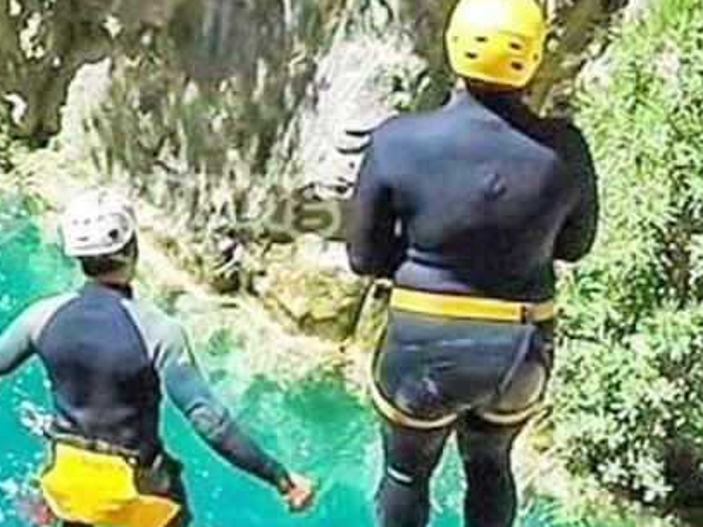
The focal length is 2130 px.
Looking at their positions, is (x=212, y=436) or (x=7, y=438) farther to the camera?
(x=7, y=438)

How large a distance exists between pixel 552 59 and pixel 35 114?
136 inches

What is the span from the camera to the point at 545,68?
1061cm

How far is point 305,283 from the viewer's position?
37.2ft

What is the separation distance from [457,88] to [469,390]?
0.79 metres

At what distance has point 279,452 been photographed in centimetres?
1085

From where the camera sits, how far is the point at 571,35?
34.4 feet

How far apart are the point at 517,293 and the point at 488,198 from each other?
32 cm

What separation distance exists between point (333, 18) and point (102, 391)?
215 inches

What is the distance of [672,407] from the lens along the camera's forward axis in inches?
389

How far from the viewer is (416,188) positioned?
17.2 ft

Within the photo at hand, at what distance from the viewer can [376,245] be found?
5.40 meters

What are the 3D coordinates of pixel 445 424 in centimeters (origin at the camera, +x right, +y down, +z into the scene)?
(25, 43, 575)

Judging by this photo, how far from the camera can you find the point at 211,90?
11392mm

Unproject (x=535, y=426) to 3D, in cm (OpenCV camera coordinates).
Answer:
(90, 80, 1061)

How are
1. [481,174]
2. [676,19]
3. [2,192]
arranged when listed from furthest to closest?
1. [2,192]
2. [676,19]
3. [481,174]

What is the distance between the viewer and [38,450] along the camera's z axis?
10676mm

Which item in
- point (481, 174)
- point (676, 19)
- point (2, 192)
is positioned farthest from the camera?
point (2, 192)

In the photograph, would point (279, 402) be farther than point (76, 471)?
Yes

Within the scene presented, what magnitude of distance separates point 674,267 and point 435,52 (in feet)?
5.99

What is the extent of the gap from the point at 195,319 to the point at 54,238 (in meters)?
1.11

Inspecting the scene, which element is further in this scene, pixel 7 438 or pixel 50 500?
pixel 7 438

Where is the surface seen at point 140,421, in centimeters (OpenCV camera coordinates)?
(-56, 42, 568)
